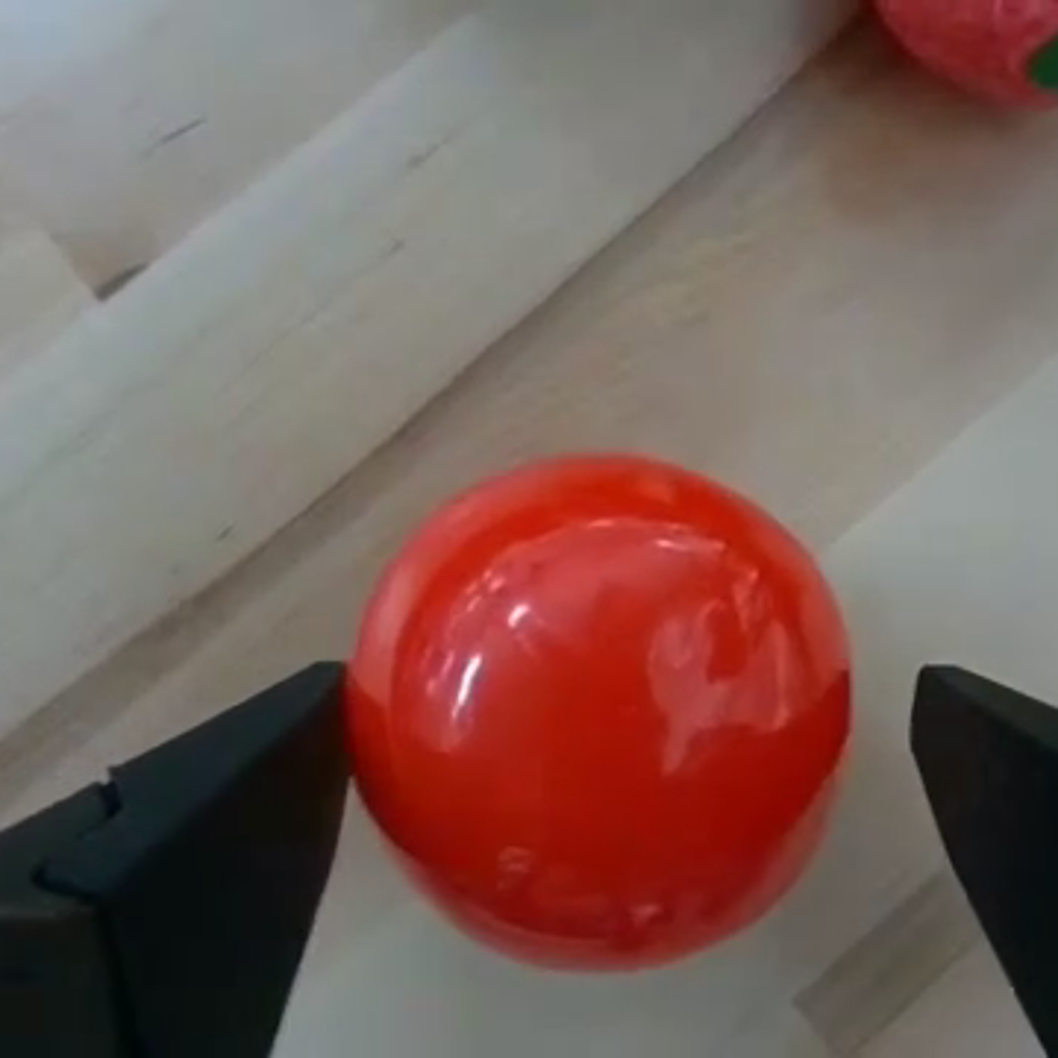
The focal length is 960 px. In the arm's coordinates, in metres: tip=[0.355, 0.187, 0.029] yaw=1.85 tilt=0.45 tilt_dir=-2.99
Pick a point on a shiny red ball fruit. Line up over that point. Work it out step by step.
Shiny red ball fruit: pixel (598, 706)
Going straight down, the gripper lands at: (639, 703)
Offset right in the image ≈ -0.008 m
Offset up in the image ≈ 0.001 m
Image right, in the arm's axes = (cos(yaw), sin(yaw)) = (cos(1.85), sin(1.85)) = (-0.276, 0.961)
Image up, in the arm's axes = (-sin(yaw), cos(yaw)) = (-0.961, -0.276)
Move = offset right × image right + offset up × image up = -0.008 × (-0.276, 0.961) + 0.001 × (-0.961, -0.276) = (0.001, -0.008) m
Goal = tip + move = (0.355, 0.187) + (0.001, -0.008) = (0.356, 0.179) m
Length of the move = √(0.001² + (-0.008)²) = 0.008 m
Already lined up (within 0.02 m)? 0.008 < 0.02, so yes
